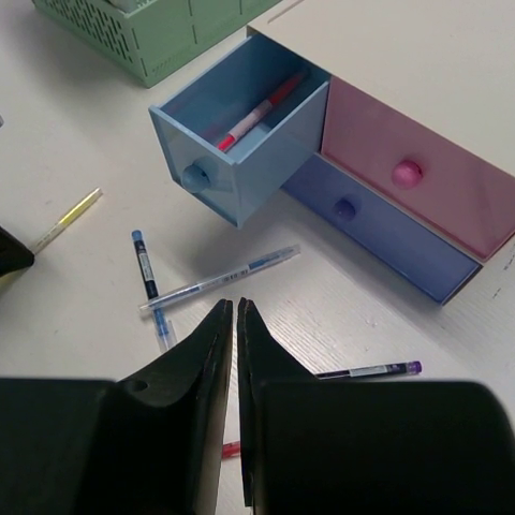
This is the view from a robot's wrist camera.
Please report the distance between the fingertips and the pink drawer at pixel (471, 201). Answer in millimeters. Tell me briefly.
194 mm from the fingertips.
Exercise: find the lateral displacement from the fingertips to the red pen at pixel (280, 93). Answer in millimeters. Reply in plain English.
For the red pen at pixel (280, 93): 28 mm to the right.
500 mm forward along the gripper axis — would that still leave it short of the red pen at pixel (280, 93)? (Y/N)
N.
